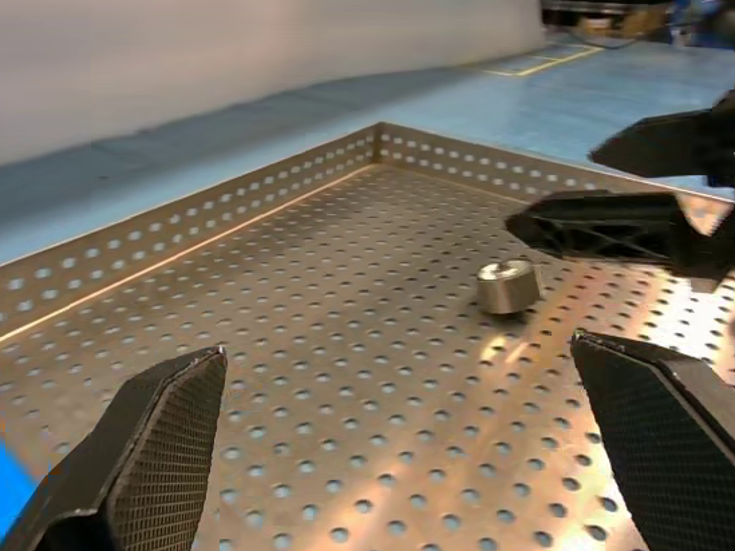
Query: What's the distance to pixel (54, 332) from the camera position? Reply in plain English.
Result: The range from the camera to pixel (54, 332) is 28 cm.
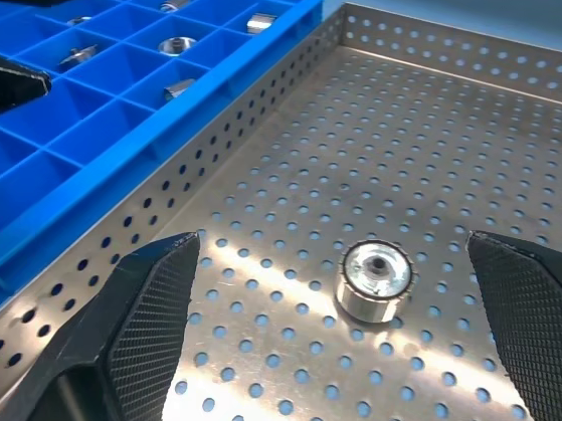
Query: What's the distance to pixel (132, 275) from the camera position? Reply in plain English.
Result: The range from the camera to pixel (132, 275) is 7 cm.
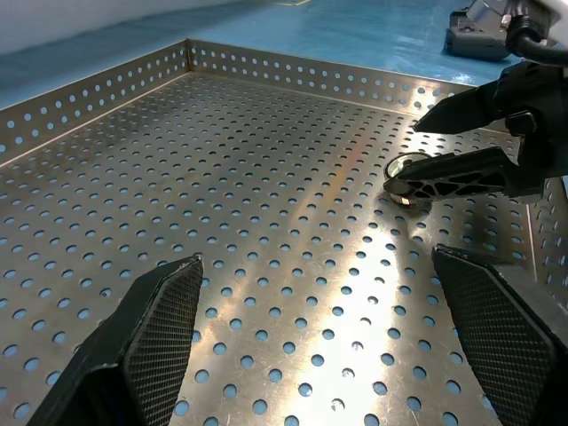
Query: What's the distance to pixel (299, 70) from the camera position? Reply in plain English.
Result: The range from the camera to pixel (299, 70) is 40 cm.
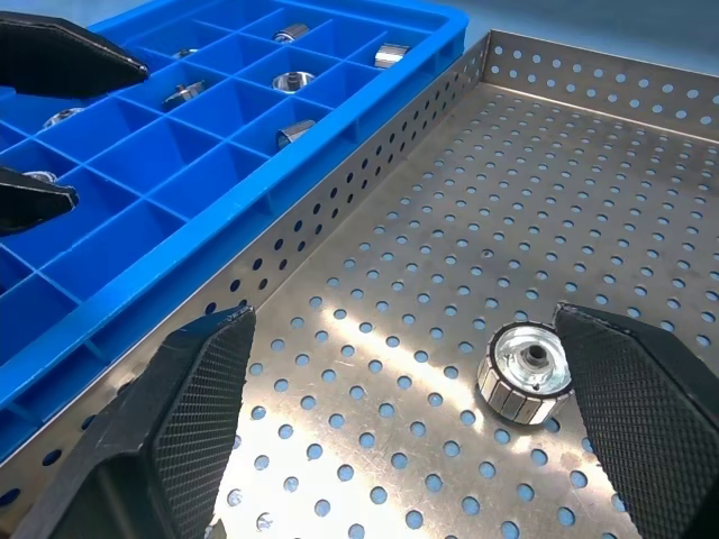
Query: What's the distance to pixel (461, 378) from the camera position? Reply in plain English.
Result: The range from the camera to pixel (461, 378) is 21 cm.
